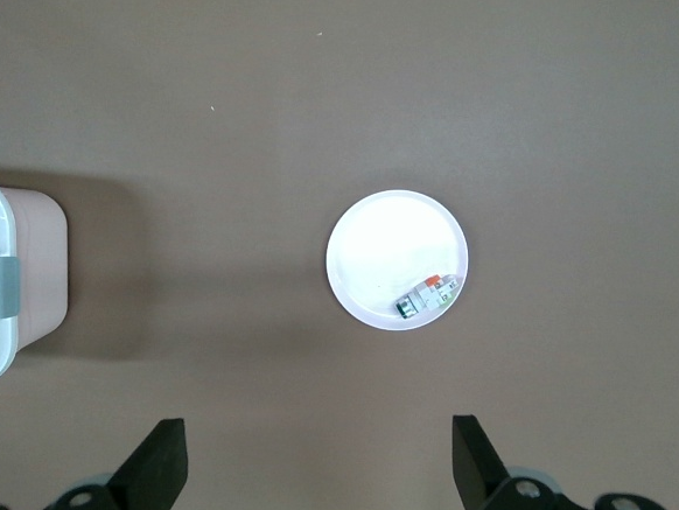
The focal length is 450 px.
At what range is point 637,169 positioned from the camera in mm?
576

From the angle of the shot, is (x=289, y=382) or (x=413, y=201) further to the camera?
(x=289, y=382)

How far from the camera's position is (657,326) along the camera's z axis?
59.9 centimetres

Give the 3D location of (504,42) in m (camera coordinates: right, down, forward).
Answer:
(0.208, -0.268, 0.565)

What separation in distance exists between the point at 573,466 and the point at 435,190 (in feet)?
1.442

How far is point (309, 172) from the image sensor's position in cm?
59.6

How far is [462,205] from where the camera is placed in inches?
23.30

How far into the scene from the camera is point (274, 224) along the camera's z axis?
0.607 meters

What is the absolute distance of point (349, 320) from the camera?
61.8 centimetres

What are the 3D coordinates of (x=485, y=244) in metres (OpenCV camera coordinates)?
(0.195, -0.014, 0.596)

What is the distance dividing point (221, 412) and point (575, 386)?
0.499 metres

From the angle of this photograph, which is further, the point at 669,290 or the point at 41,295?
the point at 669,290

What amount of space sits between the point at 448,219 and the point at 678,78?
0.339m

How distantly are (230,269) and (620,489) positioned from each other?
636 mm

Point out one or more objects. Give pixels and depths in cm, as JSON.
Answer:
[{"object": "pink plate", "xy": [397, 259], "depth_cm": 60.1}]

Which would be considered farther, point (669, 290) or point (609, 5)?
point (669, 290)

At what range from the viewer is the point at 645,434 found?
24.29 inches

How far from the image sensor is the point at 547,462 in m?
0.629
